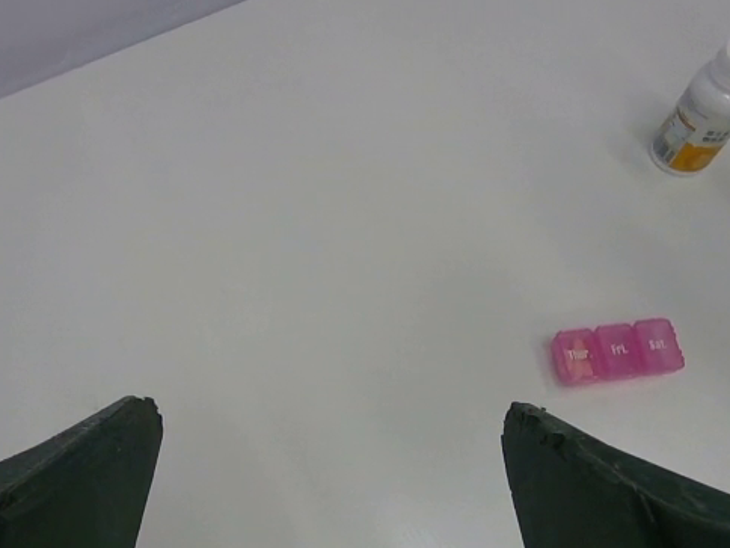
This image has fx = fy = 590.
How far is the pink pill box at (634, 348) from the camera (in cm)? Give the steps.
Actual span ≈ 8.8 cm
Edge pixels: (554, 360), (678, 343)
Span in pixels = √((678 - 554)² + (360 - 343)²) = 125 px
Depth = focal length × actual span / span in pixels = 590 × 8.8 / 125 = 41.5 cm
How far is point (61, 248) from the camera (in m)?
0.487
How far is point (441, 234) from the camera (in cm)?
48.1
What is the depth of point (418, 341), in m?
0.445
